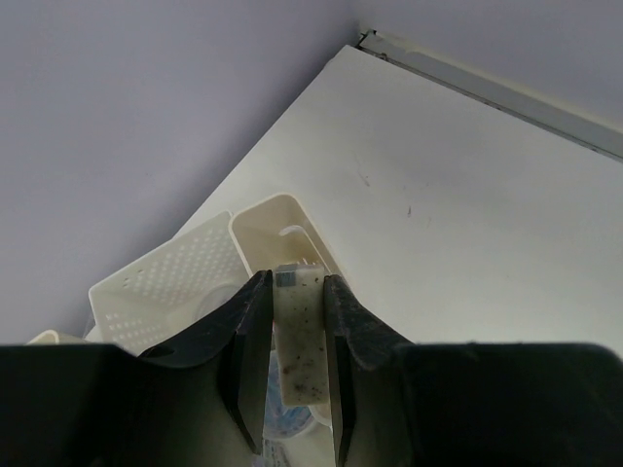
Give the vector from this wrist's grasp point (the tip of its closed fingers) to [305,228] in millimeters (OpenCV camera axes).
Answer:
(0, -23, 96)

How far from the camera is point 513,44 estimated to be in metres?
0.354

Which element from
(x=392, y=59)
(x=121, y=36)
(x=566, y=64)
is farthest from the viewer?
(x=392, y=59)

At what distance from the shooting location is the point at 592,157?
1.070 ft

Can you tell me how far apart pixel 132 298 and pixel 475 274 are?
276 mm

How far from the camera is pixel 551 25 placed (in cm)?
31.7

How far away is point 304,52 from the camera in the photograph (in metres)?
0.424

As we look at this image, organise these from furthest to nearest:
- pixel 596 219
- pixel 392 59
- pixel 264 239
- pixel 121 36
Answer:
pixel 392 59
pixel 596 219
pixel 121 36
pixel 264 239

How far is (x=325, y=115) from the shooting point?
409mm

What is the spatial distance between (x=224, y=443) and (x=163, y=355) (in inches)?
0.86

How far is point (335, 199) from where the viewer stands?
0.368 meters

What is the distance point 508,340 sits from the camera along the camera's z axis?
0.945 ft

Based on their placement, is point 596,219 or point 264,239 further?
point 596,219

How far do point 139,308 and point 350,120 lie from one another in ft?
0.892

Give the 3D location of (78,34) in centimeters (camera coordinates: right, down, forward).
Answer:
(-15.9, -13.8, 25.4)

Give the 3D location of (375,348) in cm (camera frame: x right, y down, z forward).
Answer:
(1.2, 2.2, 7.5)

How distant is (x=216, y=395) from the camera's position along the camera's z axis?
0.066m

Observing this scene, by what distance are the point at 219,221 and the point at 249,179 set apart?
0.135 metres

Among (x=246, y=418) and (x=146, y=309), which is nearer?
(x=246, y=418)

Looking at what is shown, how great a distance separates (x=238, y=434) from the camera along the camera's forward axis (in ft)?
0.275

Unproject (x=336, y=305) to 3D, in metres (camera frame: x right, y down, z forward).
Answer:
(0.006, 0.018, 0.105)

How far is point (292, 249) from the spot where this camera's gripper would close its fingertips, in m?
0.130

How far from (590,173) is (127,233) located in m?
0.426

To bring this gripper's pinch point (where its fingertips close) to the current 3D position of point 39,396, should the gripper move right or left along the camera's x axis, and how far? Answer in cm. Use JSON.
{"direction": "left", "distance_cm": 1.7}

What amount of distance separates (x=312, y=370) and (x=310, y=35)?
1.268 feet

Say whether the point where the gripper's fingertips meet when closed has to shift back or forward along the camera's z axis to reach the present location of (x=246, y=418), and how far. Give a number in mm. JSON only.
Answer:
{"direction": "back", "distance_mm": 57}

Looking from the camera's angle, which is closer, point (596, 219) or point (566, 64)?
point (596, 219)
